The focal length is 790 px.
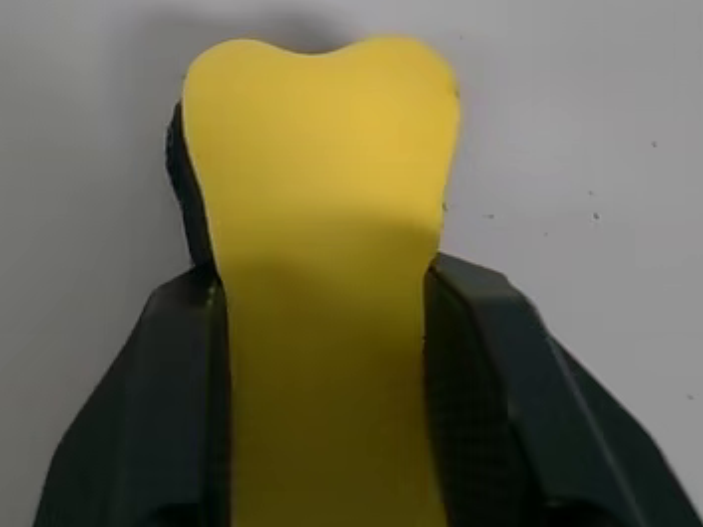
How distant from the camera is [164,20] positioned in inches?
4.17

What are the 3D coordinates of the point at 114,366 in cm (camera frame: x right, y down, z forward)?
(-2.2, 1.0, 7.1)

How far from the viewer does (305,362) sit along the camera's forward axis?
91 millimetres

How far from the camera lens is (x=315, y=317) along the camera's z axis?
91mm

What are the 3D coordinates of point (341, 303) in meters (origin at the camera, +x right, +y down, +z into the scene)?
(-0.001, 0.005, 0.092)

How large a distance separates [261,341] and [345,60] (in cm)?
3.5

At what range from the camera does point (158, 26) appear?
106 mm

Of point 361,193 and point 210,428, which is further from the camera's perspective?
point 361,193

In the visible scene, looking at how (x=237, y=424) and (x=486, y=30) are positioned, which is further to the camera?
(x=486, y=30)

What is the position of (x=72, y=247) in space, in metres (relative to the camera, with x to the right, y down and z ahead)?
(-0.038, -0.002, 0.102)

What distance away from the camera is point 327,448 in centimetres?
9.2

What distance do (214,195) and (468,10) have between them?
5.7cm

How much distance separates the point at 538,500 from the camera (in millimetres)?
66

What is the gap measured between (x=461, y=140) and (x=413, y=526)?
0.056 meters

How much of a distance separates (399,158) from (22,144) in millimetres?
51

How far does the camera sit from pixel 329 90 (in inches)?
3.66

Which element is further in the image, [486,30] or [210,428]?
[486,30]

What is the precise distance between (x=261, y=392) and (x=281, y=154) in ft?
0.090

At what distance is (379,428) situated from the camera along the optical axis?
93 mm

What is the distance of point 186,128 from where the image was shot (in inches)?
3.47

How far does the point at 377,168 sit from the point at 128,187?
0.116 ft
